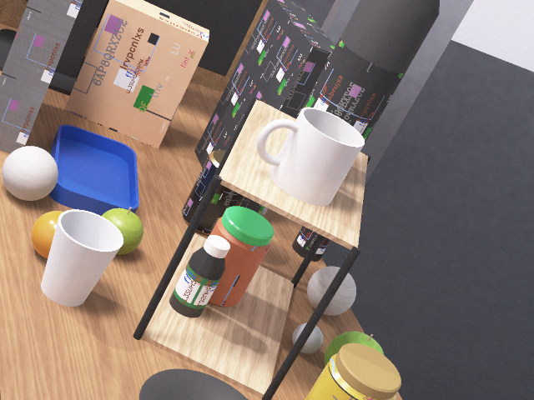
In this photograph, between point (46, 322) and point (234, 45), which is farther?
point (234, 45)

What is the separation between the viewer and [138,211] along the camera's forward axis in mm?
1378

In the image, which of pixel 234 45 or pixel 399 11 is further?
pixel 234 45

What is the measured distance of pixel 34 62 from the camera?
1.287 meters

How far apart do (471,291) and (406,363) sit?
70.0cm

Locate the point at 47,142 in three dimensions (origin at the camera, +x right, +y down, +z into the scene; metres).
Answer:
(-0.327, -0.085, 1.425)

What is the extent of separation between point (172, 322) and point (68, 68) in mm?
629

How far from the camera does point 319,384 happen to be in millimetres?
1071

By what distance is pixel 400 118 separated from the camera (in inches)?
130.22

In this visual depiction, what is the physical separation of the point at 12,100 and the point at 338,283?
1.790ft

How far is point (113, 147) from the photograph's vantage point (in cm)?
147.9

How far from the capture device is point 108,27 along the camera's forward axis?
1481 millimetres

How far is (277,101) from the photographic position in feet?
4.663

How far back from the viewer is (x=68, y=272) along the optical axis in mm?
1085

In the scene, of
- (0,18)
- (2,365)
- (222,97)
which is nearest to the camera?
(2,365)

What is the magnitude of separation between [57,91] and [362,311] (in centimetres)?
144.4

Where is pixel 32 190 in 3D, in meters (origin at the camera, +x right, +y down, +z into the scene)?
(-0.301, -0.012, 1.230)

